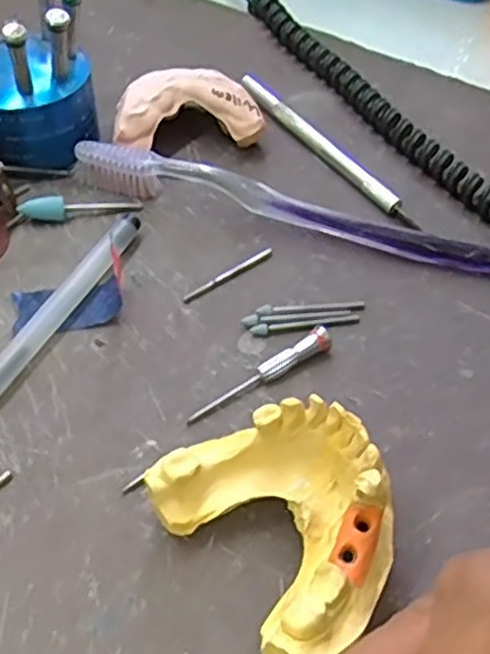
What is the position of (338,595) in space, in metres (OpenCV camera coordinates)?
(0.023, 0.067, 0.185)

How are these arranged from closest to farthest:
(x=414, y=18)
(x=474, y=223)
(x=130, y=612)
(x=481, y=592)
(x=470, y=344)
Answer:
(x=481, y=592), (x=130, y=612), (x=470, y=344), (x=474, y=223), (x=414, y=18)

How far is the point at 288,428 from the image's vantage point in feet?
0.70

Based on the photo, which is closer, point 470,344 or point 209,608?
point 209,608

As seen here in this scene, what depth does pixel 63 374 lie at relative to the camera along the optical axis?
257mm

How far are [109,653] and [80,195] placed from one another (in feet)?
0.63

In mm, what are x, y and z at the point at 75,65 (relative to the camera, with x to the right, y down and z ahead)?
(-73, -112, 312)

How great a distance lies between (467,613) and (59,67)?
0.26 metres

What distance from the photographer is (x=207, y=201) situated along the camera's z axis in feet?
1.04

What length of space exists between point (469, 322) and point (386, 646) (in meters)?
0.17

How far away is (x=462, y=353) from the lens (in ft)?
0.89

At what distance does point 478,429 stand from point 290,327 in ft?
0.25

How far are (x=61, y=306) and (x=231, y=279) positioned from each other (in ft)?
0.22

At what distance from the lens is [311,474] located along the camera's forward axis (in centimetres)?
21.5

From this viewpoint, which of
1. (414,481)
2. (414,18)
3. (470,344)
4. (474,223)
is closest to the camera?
(414,481)

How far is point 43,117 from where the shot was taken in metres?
0.31

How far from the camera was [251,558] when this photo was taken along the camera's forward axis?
21.8cm

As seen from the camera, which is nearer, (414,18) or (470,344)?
(470,344)

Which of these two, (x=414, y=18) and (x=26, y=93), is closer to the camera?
(x=26, y=93)

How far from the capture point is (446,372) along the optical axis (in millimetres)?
265

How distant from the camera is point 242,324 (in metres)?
0.27

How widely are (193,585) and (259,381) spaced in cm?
7.4

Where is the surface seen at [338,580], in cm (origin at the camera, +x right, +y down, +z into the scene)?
(2.4, 6.4, 18.6)
